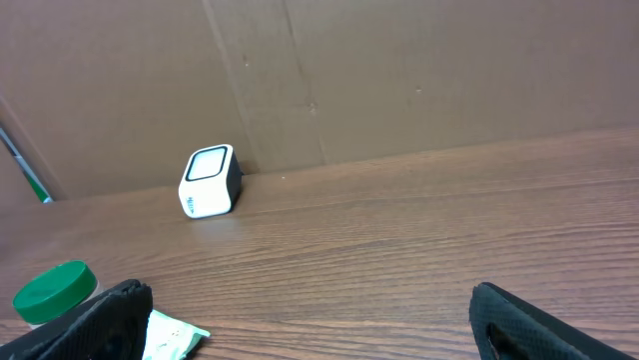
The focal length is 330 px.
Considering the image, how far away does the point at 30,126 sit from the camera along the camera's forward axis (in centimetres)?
81.7

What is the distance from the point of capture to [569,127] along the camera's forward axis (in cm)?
54.4

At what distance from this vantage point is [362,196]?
513 millimetres

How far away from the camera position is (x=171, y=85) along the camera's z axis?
660 millimetres

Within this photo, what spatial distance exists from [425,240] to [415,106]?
0.284m

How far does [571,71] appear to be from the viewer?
505 mm

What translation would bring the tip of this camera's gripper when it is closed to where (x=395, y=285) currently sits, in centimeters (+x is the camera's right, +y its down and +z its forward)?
(8.2, 7.5, 23.8)

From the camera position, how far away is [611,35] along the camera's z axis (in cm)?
47.5

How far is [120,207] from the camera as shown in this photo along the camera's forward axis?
71.8 cm

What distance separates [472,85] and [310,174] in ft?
1.075

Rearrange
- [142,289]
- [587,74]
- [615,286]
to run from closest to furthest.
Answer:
[142,289], [615,286], [587,74]

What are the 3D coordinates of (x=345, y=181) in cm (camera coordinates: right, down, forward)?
(5.2, 0.5, 57.3)

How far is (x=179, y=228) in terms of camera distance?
559 mm

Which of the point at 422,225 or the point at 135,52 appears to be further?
the point at 135,52

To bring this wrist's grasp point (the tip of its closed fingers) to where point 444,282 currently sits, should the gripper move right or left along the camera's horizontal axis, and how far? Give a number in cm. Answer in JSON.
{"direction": "right", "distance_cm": 12.8}

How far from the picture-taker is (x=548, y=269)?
0.306 m

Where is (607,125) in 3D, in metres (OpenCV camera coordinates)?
(0.482, -0.088, 0.531)

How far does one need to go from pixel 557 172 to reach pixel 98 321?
0.539 m

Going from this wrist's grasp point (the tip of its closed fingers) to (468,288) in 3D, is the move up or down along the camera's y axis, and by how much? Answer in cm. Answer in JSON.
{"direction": "down", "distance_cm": 7.0}

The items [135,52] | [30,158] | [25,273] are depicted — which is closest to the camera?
[25,273]

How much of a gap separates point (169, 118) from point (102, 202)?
0.949ft

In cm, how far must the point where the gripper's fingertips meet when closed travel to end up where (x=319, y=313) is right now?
25.0

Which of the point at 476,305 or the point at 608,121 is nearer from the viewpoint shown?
the point at 476,305

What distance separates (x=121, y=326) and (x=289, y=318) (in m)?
0.269

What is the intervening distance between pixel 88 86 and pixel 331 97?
1.795ft

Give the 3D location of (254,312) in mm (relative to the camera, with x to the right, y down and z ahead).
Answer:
(-67, 143, 346)
